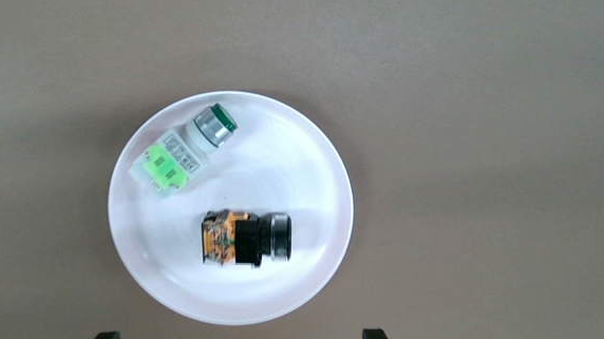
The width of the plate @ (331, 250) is 0.186 m.
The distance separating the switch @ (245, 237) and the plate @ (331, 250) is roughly 0.071 m.
